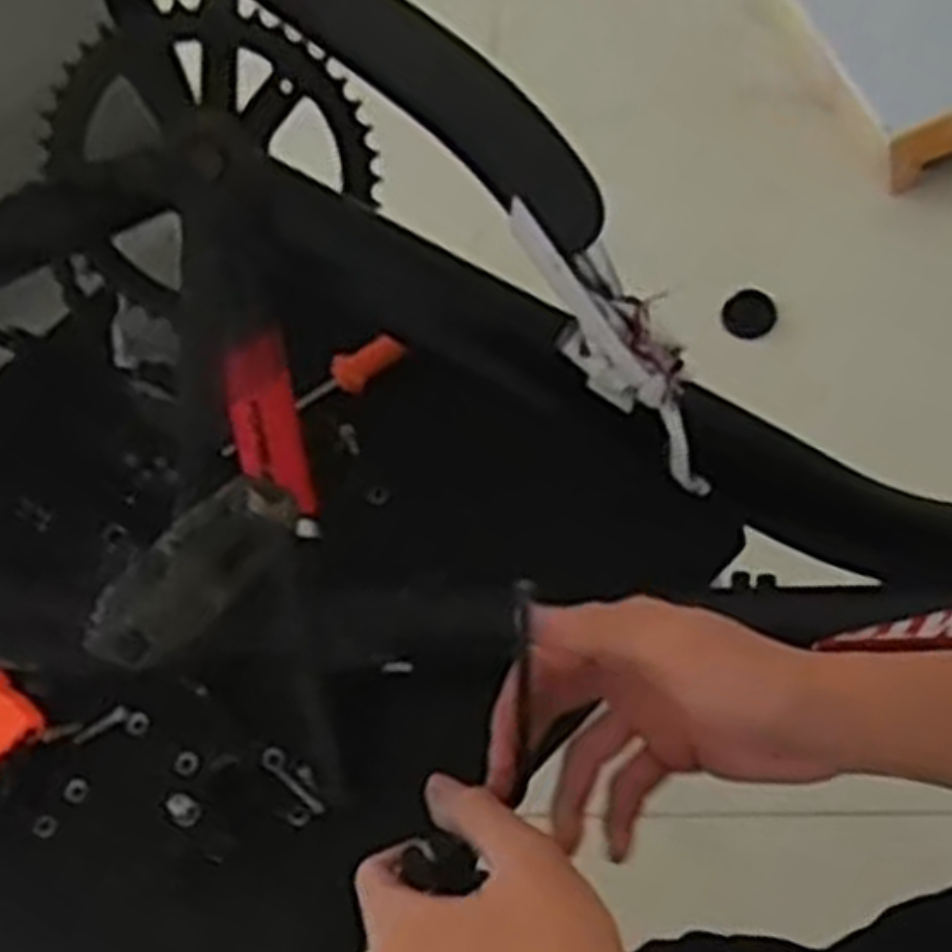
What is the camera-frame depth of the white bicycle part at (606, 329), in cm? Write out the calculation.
Edges: (508, 219), (707, 486)
True size across the view ≈ 16.5 cm
Apparent size = √((707 − 508)² + (486 − 219)²) = 333 px
Focal length ≈ 1330 px
Distance = focal length × true size ÷ apparent size = 1330 × 16.5 ÷ 333 = 65.9 cm
